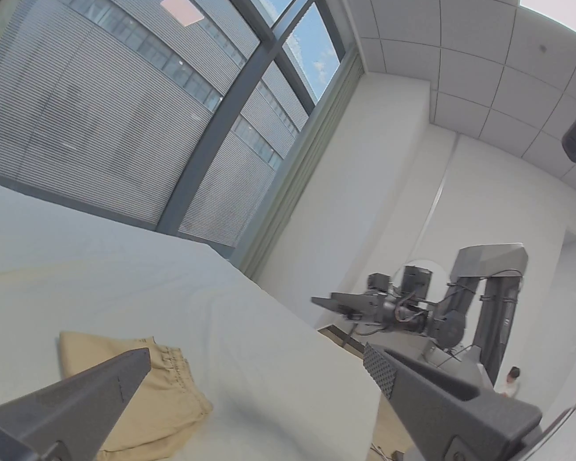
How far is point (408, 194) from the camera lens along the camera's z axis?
2.60 m

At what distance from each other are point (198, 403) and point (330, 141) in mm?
2467

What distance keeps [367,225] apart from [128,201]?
192.5 centimetres

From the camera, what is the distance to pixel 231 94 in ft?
4.71

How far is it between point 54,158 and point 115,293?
0.89m

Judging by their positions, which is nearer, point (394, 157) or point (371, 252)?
point (394, 157)

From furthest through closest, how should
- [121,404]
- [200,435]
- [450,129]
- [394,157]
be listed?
[450,129] > [394,157] > [200,435] > [121,404]

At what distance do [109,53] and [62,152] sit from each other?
1.837ft

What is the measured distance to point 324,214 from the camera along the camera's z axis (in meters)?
2.23

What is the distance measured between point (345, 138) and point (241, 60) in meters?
1.31

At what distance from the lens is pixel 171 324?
1.843ft

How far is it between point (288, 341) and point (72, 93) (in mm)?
1525

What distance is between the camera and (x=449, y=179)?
247.3 centimetres

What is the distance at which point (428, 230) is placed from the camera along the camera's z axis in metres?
2.47

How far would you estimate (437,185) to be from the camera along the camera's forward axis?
2.50 m

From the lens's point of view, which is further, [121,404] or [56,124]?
[56,124]

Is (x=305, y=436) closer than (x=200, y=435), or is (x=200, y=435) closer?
(x=200, y=435)

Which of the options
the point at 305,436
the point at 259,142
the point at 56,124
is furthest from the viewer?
the point at 259,142

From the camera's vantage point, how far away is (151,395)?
289 mm

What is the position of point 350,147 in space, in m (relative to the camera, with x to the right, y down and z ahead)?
(0.645, -0.837, 2.273)

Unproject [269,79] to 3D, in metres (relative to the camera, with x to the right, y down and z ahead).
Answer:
(-0.115, -1.186, 1.617)

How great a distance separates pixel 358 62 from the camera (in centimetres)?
221.3

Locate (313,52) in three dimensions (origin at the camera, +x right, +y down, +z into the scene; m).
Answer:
(0.303, -1.719, 1.913)
